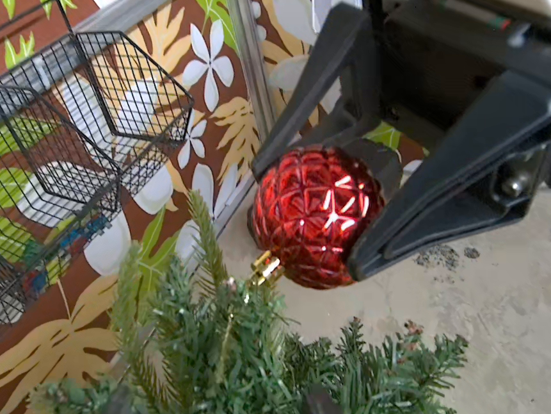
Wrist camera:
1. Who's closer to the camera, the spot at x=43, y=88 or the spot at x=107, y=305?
spot at x=43, y=88
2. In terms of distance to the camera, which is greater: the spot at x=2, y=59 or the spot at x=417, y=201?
spot at x=2, y=59
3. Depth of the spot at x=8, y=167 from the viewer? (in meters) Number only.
0.429
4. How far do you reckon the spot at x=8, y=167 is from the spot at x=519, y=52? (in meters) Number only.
0.463
